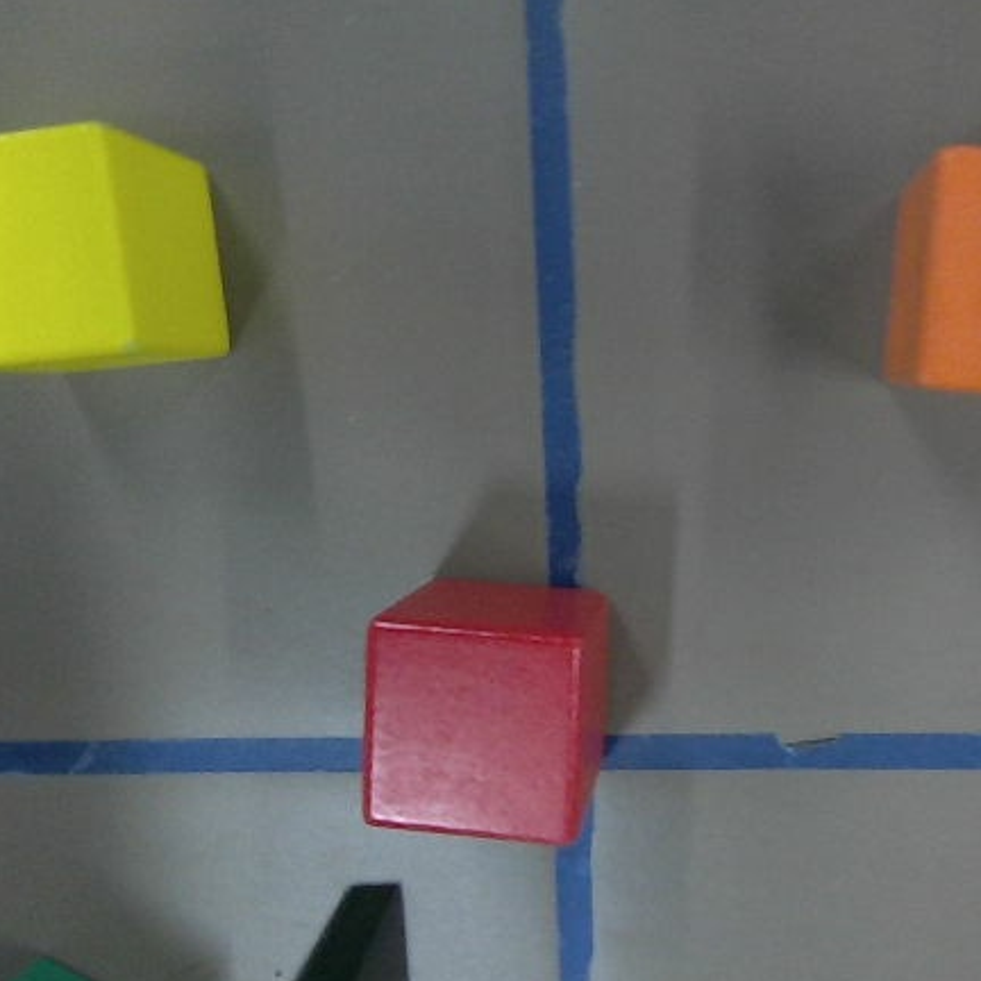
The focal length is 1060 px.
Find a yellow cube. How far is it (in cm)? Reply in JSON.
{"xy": [62, 241], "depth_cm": 22.7}
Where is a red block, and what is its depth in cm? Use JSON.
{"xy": [487, 673], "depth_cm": 23.3}
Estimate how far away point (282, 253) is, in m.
0.272
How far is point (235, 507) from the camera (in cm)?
28.3
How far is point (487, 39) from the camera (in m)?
0.262
